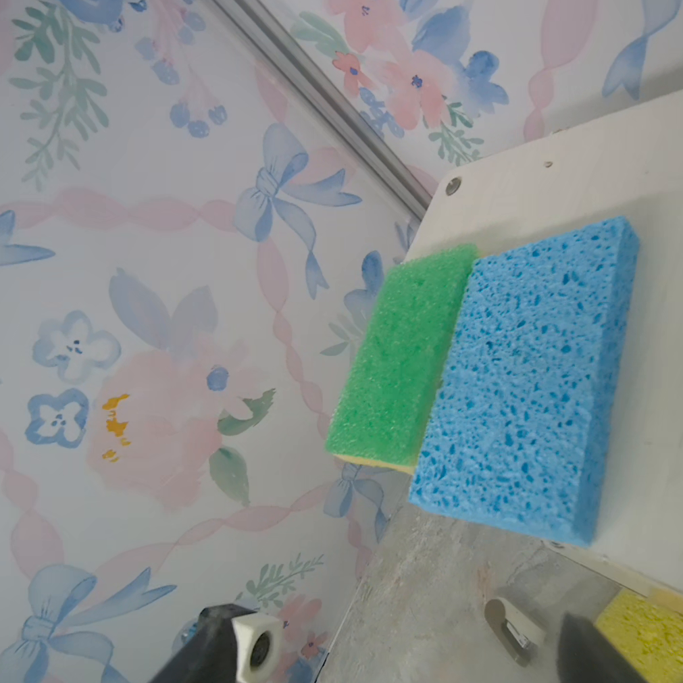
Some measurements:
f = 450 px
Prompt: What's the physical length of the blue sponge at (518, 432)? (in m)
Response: 0.122 metres

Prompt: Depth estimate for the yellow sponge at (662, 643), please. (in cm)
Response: 39.6 centimetres

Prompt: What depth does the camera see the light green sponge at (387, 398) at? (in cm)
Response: 23.3 centimetres

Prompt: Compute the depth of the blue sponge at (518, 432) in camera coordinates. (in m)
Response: 0.173 metres

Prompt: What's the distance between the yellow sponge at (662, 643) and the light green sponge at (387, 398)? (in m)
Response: 0.354 metres

